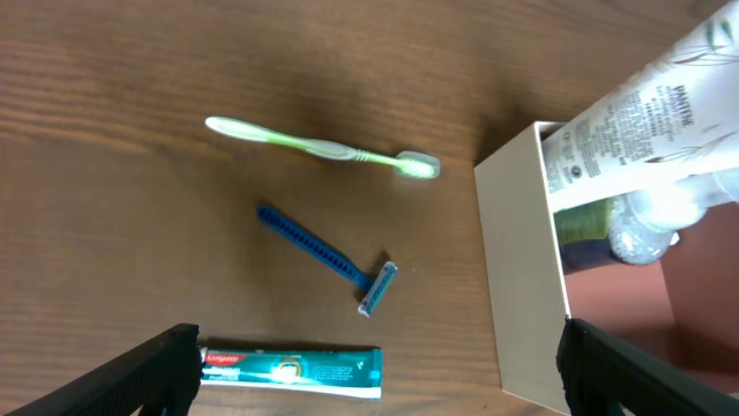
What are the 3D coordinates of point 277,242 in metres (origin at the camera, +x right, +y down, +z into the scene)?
(-0.073, 0.025, 0.288)

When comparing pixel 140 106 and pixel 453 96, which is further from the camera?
pixel 453 96

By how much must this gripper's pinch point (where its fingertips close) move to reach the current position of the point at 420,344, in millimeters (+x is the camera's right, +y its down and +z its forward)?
(39, 72, 197)

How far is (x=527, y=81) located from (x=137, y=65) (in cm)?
36.0

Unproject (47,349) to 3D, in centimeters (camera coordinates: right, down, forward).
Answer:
(-20.9, 9.0, 23.9)

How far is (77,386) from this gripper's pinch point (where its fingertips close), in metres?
0.059

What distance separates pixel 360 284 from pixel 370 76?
18.8 cm

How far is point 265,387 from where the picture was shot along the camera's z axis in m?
0.260

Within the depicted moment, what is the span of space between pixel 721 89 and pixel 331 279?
0.816 ft

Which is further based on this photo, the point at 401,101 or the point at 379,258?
the point at 401,101

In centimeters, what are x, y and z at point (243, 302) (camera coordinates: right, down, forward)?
(-9.4, 6.8, 27.2)

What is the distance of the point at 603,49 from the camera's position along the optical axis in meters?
0.422

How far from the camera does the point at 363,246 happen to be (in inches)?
11.89

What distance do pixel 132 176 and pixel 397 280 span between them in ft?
0.711

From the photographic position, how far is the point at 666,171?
18.6cm

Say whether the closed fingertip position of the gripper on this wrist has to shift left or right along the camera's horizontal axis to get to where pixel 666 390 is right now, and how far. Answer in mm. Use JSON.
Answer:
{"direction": "right", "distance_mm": 48}

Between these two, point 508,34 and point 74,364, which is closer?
point 74,364

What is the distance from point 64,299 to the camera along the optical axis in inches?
9.76

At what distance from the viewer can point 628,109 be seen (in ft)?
0.662

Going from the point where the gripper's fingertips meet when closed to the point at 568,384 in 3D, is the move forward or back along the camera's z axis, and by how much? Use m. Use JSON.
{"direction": "back", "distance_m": 0.017}

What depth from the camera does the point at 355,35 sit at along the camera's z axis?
35.4 centimetres

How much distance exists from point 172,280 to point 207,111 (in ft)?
0.445

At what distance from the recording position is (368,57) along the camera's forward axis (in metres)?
0.350

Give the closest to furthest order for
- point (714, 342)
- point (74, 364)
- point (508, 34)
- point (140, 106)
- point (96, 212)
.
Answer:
point (74, 364), point (96, 212), point (140, 106), point (714, 342), point (508, 34)

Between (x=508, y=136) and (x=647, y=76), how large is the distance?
6.61 inches

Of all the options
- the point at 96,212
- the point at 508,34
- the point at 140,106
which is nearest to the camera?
the point at 96,212

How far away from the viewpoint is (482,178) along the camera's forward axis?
32.7cm
